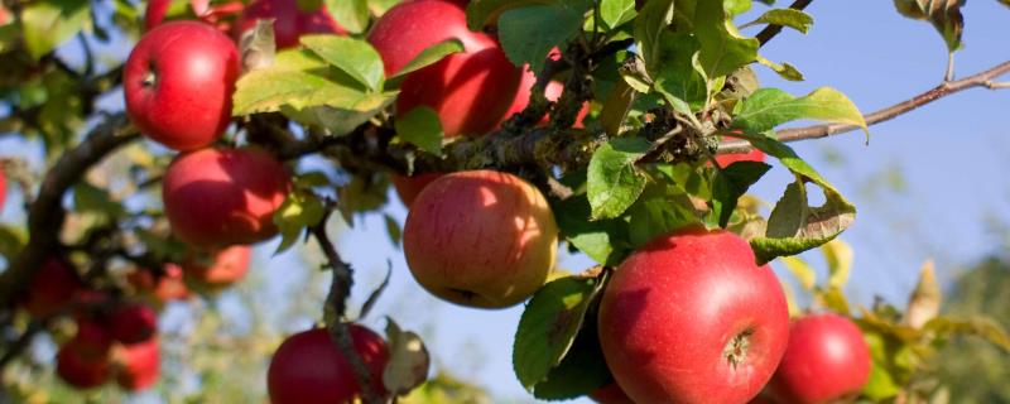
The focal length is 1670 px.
Work out how far the green leaf near (797, 208) is from the camera's viewpoint. [metres] Answer in JSON.
Answer:
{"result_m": 0.72}
What is the Euclidean distance between the green leaf near (797, 208) and the fruit on branch near (480, 239) in metres? Answer in JSON.
Answer:
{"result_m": 0.15}
How much distance separates the camera from the fruit on branch near (480, 239) in metres? Answer in JSON.
Answer:
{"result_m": 0.78}
Estimate the camera's range to the spot at (624, 298). [metres] Answer in JSON.
Answer:
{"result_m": 0.74}
Estimate the distance from the camera to the spot at (179, 111). [metres] Answer in JSON.
Answer:
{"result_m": 0.93}
Which is at a greater distance from the camera, the spot at (763, 337) or the spot at (167, 46)? Answer in JSON.
Answer:
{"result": "spot at (167, 46)"}
